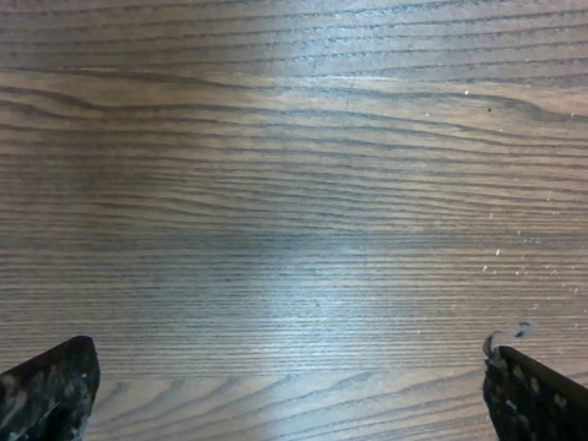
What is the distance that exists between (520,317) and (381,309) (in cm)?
8.5

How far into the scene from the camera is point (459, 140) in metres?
0.184

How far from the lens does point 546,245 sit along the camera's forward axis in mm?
211

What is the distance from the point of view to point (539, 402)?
0.244 ft

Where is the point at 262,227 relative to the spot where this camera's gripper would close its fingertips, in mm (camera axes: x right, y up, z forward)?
(-15, 31, 98)

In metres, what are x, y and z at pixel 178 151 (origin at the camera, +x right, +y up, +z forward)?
(-0.051, 0.031, 0.176)

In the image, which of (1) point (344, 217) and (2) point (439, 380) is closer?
(1) point (344, 217)

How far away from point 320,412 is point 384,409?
4.1 cm

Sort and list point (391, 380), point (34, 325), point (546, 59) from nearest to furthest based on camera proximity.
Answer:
1. point (546, 59)
2. point (34, 325)
3. point (391, 380)

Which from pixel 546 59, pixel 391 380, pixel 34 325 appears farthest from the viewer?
pixel 391 380

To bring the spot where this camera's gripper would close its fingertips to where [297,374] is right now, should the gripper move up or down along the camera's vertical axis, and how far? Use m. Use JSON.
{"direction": "down", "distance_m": 0.056}

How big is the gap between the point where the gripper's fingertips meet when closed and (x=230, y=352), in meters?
0.137

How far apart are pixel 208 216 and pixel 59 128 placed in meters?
0.073

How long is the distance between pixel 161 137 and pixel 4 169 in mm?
70

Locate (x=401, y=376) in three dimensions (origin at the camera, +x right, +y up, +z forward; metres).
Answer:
(0.065, -0.094, 0.239)

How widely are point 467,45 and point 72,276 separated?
0.211m

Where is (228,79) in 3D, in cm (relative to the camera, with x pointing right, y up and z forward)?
(-2.7, 5.9, 16.6)

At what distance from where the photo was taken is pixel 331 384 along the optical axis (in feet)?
0.776

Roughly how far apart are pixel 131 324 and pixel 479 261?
0.615 ft

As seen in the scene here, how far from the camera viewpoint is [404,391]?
9.62 inches

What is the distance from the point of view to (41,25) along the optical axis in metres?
0.153

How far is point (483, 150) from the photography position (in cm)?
18.7

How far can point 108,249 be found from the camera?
191 mm

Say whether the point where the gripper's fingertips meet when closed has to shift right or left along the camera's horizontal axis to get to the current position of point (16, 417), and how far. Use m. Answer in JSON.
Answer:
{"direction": "left", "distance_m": 0.048}

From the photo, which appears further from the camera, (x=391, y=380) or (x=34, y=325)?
(x=391, y=380)

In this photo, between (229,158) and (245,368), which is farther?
(245,368)

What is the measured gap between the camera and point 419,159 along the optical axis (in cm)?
18.6
